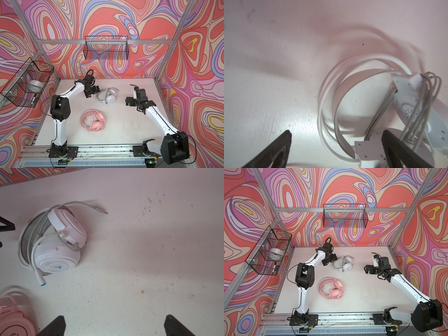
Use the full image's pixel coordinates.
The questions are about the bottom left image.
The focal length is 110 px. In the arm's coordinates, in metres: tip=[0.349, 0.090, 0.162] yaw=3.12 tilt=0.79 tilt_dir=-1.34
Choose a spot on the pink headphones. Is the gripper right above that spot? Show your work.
Pink headphones: at (0, 329)
Going straight down, the gripper lands at: (130, 305)
Gap right in the image ≈ -0.263 m
Gap up in the image ≈ -0.043 m
Image right, in the arm's axes = (cos(yaw), sin(yaw)) = (cos(3.12), sin(3.12)) = (-1.000, 0.022)
Image up, in the arm's axes = (-sin(yaw), cos(yaw)) = (-0.022, -1.000)
Move = gap right × image right + gap up × image up = -0.263 × (-1.000, 0.022) + (-0.043) × (-0.022, -1.000) = (0.264, 0.037) m
Target = tip + move = (0.349, 0.090) + (0.264, 0.037) = (0.613, 0.127) m
Distance to move = √(0.264² + 0.037²) = 0.267 m
Lined up (within 0.02 m)? 0.267 ≥ 0.02, so no
